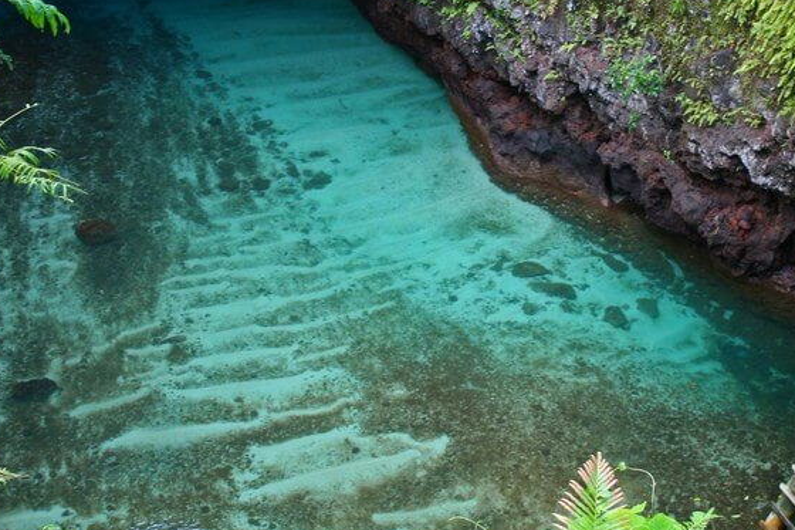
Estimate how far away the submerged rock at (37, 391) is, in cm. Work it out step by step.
Edge pixels: (9, 391), (59, 388)
True size: about 34.8 cm
Apparent size = sqrt((59 - 9)^2 + (391 - 388)^2) = 50 px
Focal length: about 1070 px
Distance from the camera = focal length * true size / apparent size = 1070 * 34.8 / 50 = 744.7 cm
